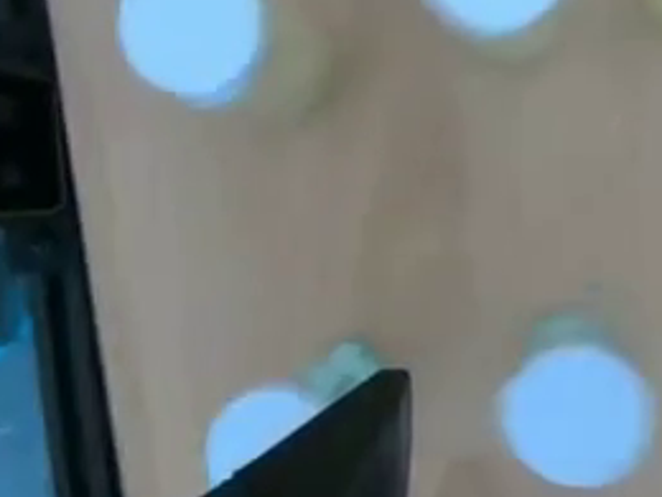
**Question:** Pick the farther one: the spot at pixel (87,330) or the spot at pixel (225,212).
**Answer:** The farther one is the spot at pixel (87,330).

**Question:** Pick the farther one: the spot at pixel (199,85) or the spot at pixel (401,429).
**Answer:** The farther one is the spot at pixel (199,85).

**Question:** Pick the farther one: the white-capped bottle at (576,419) or the spot at pixel (281,131).
**Answer:** The farther one is the spot at pixel (281,131).

**Question:** Pick the farther one: the spot at pixel (413,82) or the spot at pixel (604,398).
**Answer:** The farther one is the spot at pixel (413,82).

**Question:** What's the distance between the white-capped bottle at (576,419) and the spot at pixel (413,82)? (Unit: cm) Round it.
**Answer:** They're about 10 centimeters apart.

**Question:** How much is the distance from the spot at pixel (199,85) to the spot at pixel (281,131)? (Unit: cm) Round it.
**Answer:** approx 6 centimeters

**Question:** Work out how far the spot at pixel (87,330) is from the spot at pixel (604,398). (Unit: cm) Round it.
**Answer:** The distance is about 19 centimeters.

